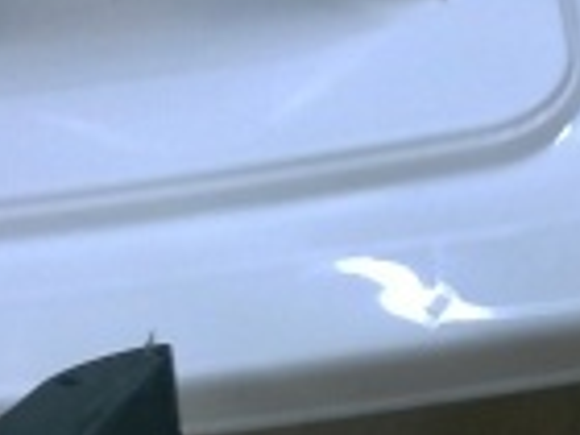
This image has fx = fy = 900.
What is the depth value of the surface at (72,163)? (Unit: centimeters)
17.6 cm.
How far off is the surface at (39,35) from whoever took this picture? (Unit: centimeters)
The surface at (39,35) sits about 20.7 cm away.
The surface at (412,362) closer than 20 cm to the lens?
yep
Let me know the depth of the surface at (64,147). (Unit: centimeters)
I'd say 18.0 cm.
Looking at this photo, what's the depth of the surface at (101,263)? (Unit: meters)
0.160 m or so.
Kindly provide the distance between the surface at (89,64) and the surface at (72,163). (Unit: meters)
That's roughly 0.028 m.
